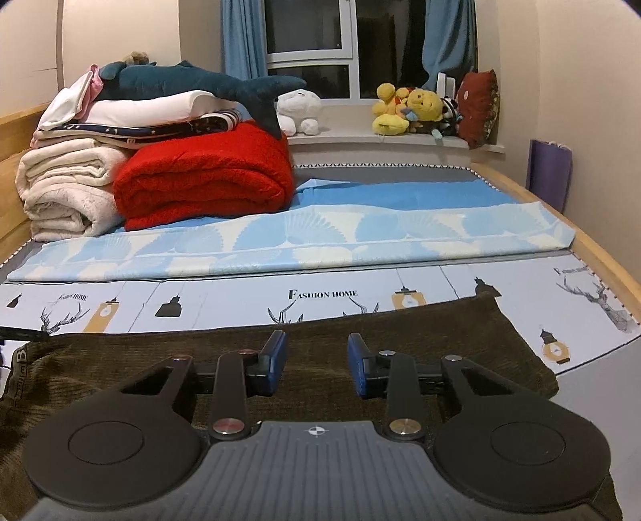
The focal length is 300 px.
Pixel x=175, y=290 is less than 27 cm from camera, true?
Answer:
No
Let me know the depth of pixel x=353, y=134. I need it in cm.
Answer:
About 121.4 cm
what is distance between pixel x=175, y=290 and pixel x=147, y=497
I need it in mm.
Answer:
About 602 mm
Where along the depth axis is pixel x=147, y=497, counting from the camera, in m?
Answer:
About 0.033 m
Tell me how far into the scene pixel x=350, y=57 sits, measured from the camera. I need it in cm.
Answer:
About 167.6 cm
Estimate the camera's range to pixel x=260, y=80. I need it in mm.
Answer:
About 789 mm
